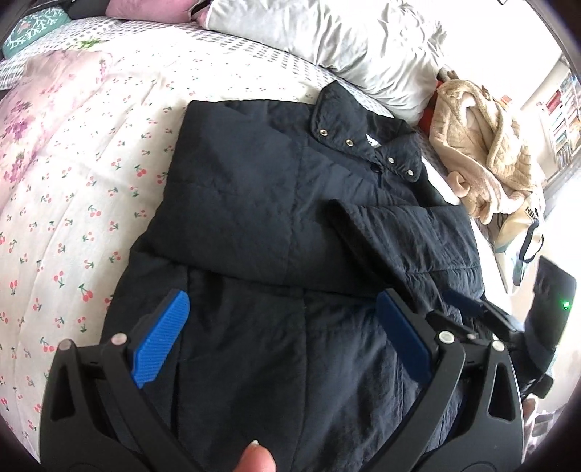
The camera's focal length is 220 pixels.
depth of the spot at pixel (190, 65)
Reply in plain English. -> Roughly 255 mm.
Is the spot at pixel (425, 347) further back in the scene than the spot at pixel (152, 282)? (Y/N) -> N.
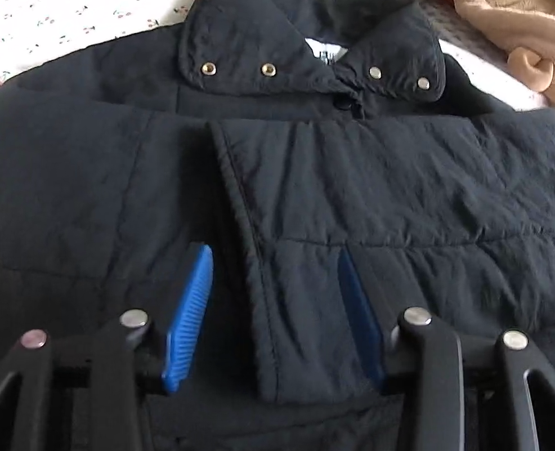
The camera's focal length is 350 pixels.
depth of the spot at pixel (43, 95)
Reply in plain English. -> Roughly 198 mm.
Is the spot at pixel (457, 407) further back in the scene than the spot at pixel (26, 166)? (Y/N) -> N.
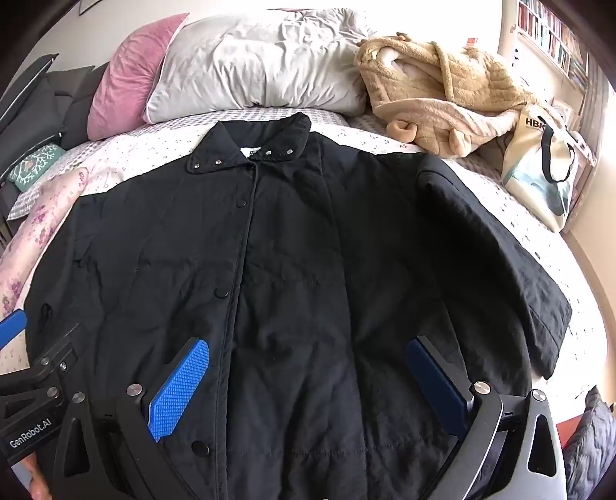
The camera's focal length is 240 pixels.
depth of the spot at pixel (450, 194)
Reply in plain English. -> Roughly 203 mm.
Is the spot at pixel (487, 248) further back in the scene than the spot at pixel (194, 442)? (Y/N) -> Y.
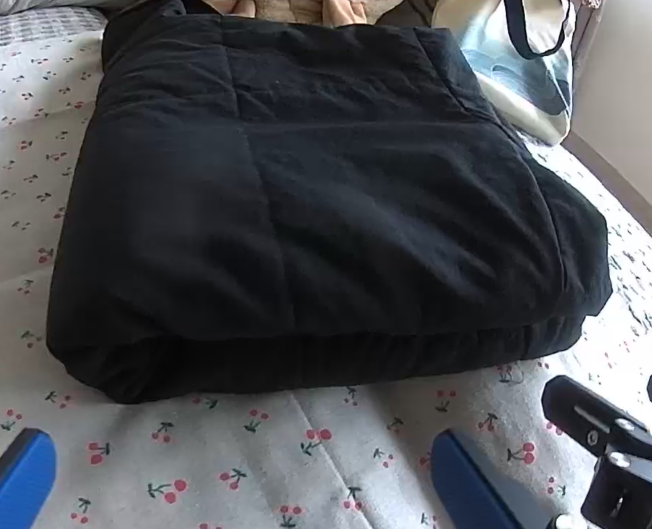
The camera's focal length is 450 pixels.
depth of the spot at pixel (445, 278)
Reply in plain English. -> Roughly 188 mm.
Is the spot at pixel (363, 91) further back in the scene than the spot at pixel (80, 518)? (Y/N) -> Y.
